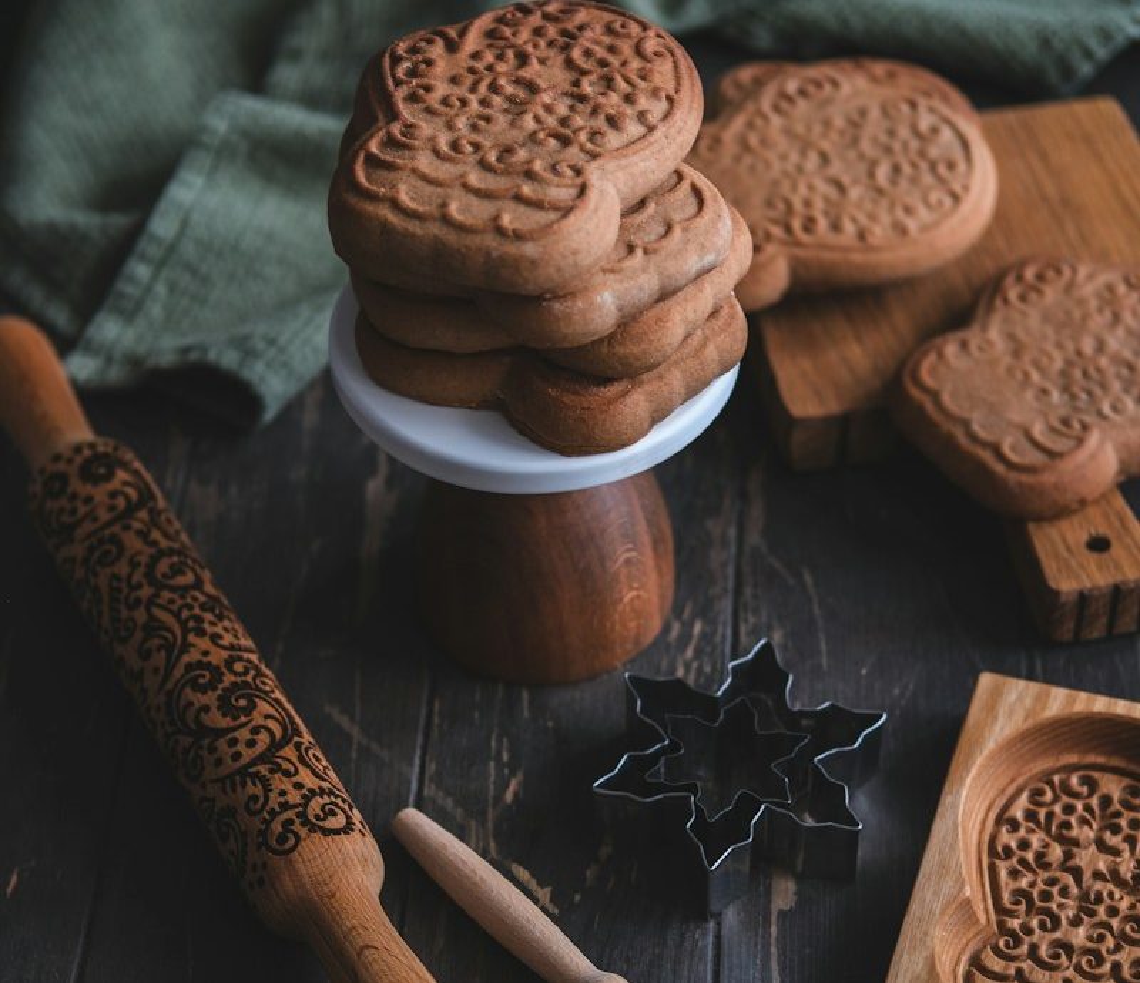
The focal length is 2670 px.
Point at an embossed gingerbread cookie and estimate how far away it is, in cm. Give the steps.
Pixel: (587, 358)
Opposite edges: (376, 329), (730, 292)
Size in the image = sqrt((730 - 376)^2 + (329 - 292)^2) = 356 px
True size ≈ 10.6 cm
Distance = focal length * true size / size in the image = 2670 * 10.6 / 356 = 79.5 cm
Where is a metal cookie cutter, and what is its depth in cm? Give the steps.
Pixel: (745, 774)
Opposite edges: (631, 734), (859, 822)
Size in the image = sqrt((859 - 631)^2 + (822 - 734)^2) = 244 px
True size ≈ 7.8 cm
Distance = focal length * true size / size in the image = 2670 * 7.8 / 244 = 85.4 cm
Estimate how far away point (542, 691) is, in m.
0.901
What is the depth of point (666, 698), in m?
0.868
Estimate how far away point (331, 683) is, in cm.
90.5
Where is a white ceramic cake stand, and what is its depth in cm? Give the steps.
Pixel: (529, 527)
Opposite edges: (329, 365), (654, 633)
Size in the image = sqrt((654 - 329)^2 + (633 - 365)^2) = 421 px
True size ≈ 13.7 cm
Distance = focal length * true size / size in the image = 2670 * 13.7 / 421 = 86.9 cm
